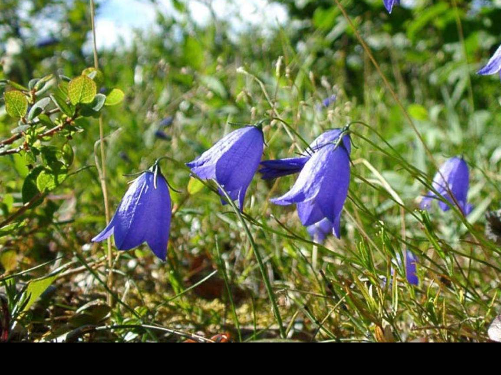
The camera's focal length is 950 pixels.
I want to know how far the flower petal at (158, 219) is from the camera. Answer in inches.
Answer: 9.3
Is the spot at (460, 181) further away from the camera than the flower stem at (258, 260)? Answer yes or no.
Answer: yes
Would the spot at (151, 178) be more than 4.5in from the camera in this shot? Answer yes or no.
Answer: yes
In this picture, how far from the camera is the spot at (332, 154) in inches?
Answer: 9.2
Quick one: depth of the spot at (331, 192) in inches?
Answer: 9.0
